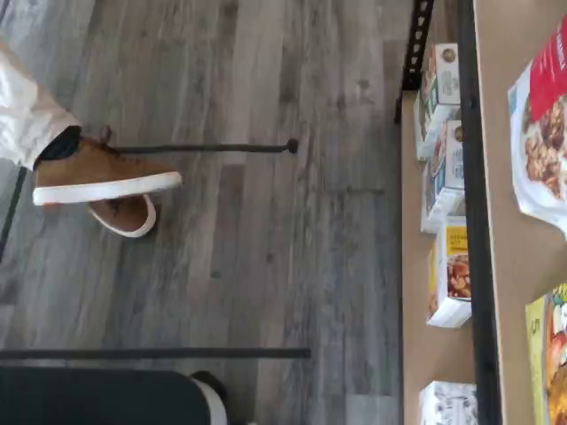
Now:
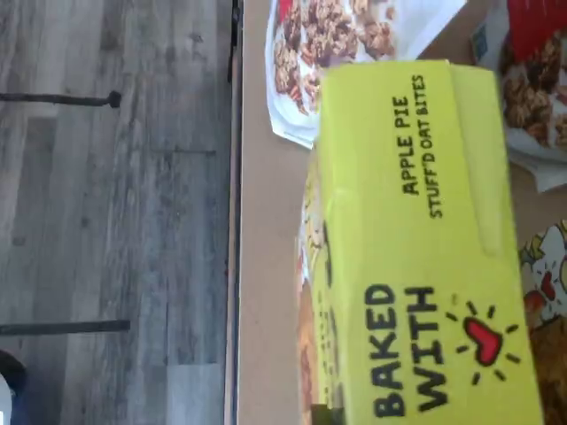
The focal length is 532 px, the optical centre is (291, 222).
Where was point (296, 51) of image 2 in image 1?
[557, 150]
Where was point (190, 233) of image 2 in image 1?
[363, 269]
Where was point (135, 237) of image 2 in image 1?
[313, 272]
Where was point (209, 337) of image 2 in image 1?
[384, 370]
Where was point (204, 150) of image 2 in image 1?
[373, 189]
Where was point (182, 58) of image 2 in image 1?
[352, 104]
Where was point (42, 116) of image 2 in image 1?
[232, 163]
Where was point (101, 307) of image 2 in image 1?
[285, 335]
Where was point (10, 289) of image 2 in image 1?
[209, 316]
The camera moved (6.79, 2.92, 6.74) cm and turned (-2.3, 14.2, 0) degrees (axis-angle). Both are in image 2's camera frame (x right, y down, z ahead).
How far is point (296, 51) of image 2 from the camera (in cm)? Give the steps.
In image 1: (557, 150)
Lens distortion: small
Without the rotation = (557, 150) rotated by (2.3, -14.2, 0) degrees = (409, 135)
Parallax in x = 409 − 296 = 113 px
Pixels from centre = 409 − 291 = 118 px
Depth = (focal length × move right − pixels from centre × move ahead) ÷ parallax = (532 × 6.79 − 118 × 6.74) ÷ 113 = (3612.28 − 795.32) ÷ 113 = 2816.96 ÷ 113 = 24.9 cm
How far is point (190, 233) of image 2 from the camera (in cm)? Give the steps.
In image 1: (363, 269)
Lens distortion: small
Without the rotation = (363, 269) rotated by (2.3, -14.2, 0) degrees = (230, 247)
Parallax in x = 230 − 190 = 40 px
Pixels from centre = 230 − 291 = -61 px
Depth = (focal length × move right − pixels from centre × move ahead) ÷ parallax = (532 × 6.79 − (-61) × 6.74) ÷ 40 = (3612.28 − (-411.14)) ÷ 40 = 4023.42 ÷ 40 = 100.6 cm
